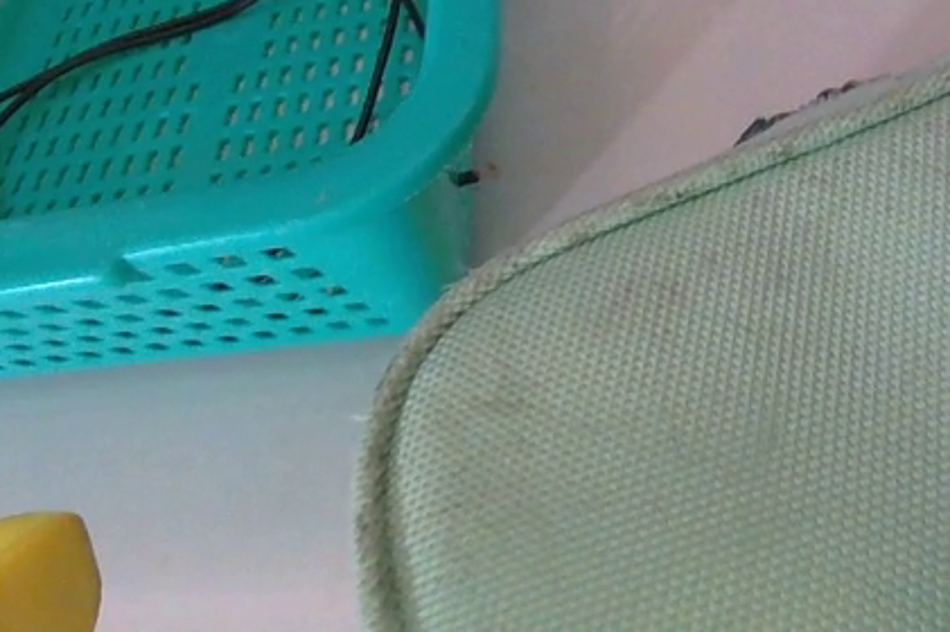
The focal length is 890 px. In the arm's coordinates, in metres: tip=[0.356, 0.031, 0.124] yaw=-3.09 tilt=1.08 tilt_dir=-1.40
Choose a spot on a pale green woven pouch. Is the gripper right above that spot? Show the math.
Pale green woven pouch: pixel (693, 459)
Going straight down, the gripper lands at: (569, 607)
Gap right in the picture ≈ 0.017 m
Gap up in the picture ≈ 0.019 m
Picture right, in the arm's axes = (cos(yaw), sin(yaw)) = (cos(-3.09), sin(-3.09)) = (-0.999, -0.052)
Picture up, in the arm's axes = (-sin(yaw), cos(yaw)) = (0.052, -0.999)
Move = gap right × picture right + gap up × picture up = 0.017 × (-0.999, -0.052) + 0.019 × (0.052, -0.999) = (-0.016, -0.020) m
Goal = tip + move = (0.356, 0.031) + (-0.016, -0.020) = (0.340, 0.011) m
Length of the move = √((-0.016)² + (-0.020)²) = 0.026 m
Lined up (within 0.02 m)? 0.026 ≥ 0.02, so no
